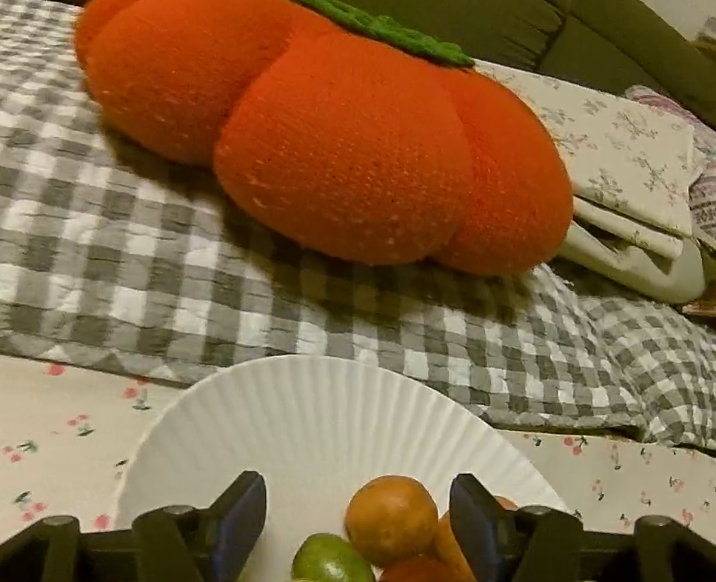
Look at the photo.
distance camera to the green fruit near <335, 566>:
17 cm.
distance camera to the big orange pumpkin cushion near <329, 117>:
24 cm.
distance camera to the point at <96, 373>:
23 cm.
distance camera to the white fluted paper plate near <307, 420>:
22 cm.
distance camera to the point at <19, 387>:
20 cm.
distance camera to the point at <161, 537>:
9 cm.
